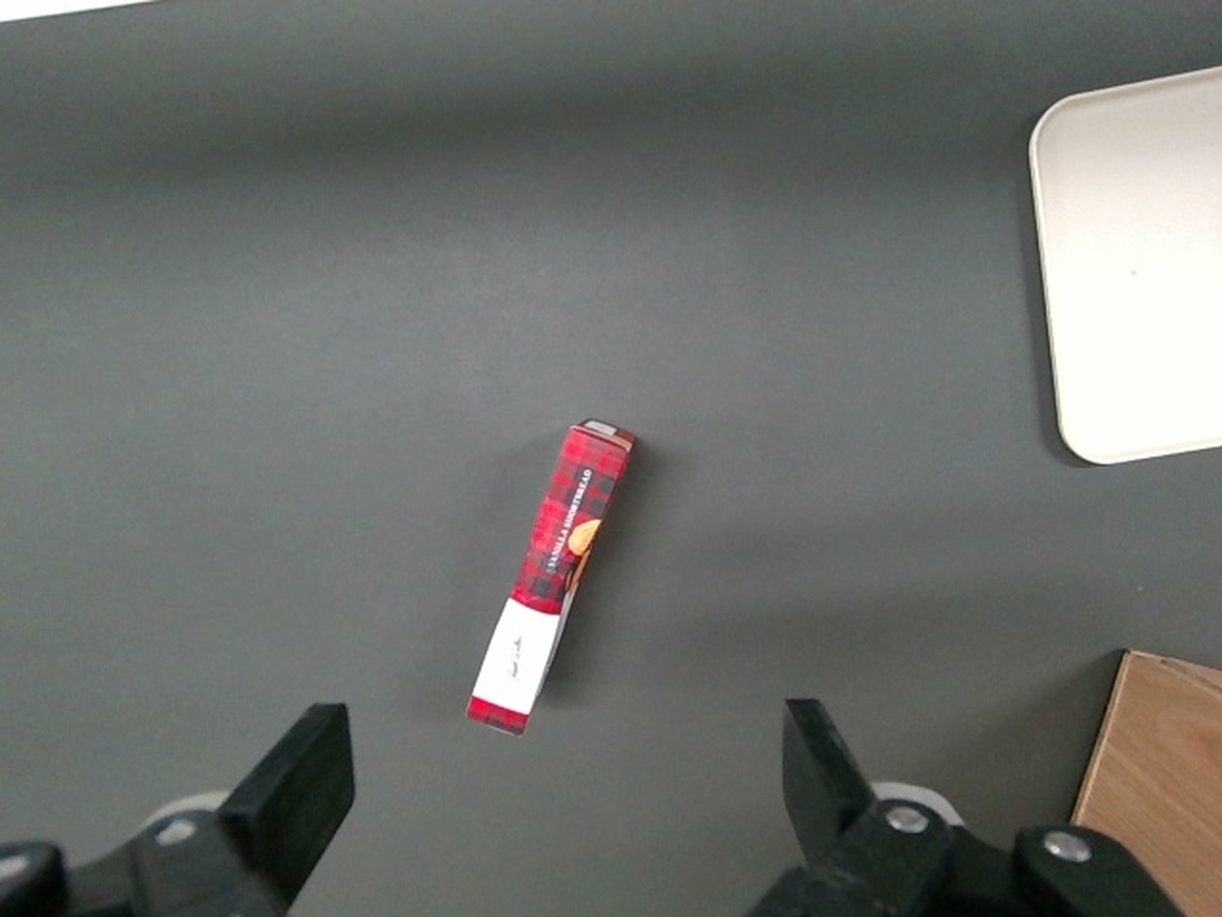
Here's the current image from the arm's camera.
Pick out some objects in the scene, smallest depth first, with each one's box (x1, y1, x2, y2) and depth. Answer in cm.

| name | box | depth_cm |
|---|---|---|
| red and white box | [468, 420, 636, 736] | 48.2 |
| white plastic tray | [1031, 67, 1222, 464] | 52.6 |

